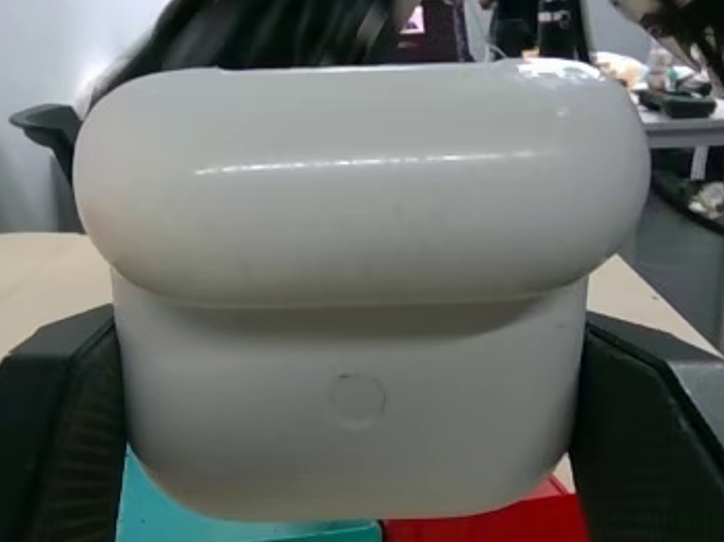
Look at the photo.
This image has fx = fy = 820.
Input: What distance separates the surface at (75,364) from the camera in metres?
Output: 0.076
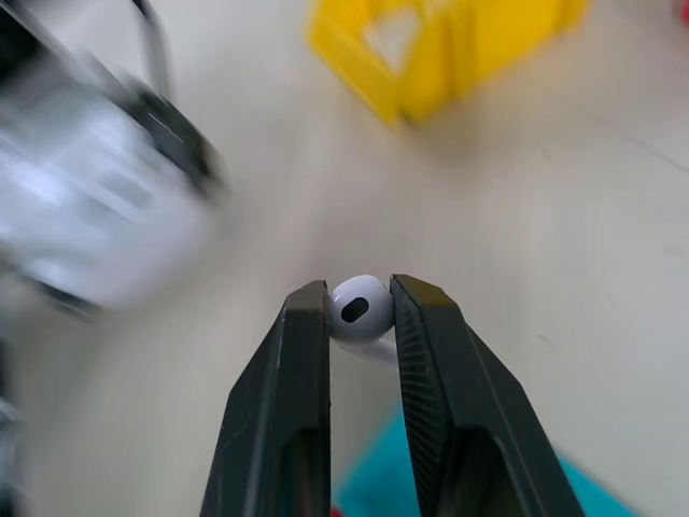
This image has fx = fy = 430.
Input: What distance separates the surface at (160,165) from the camera in metres?
Output: 0.131
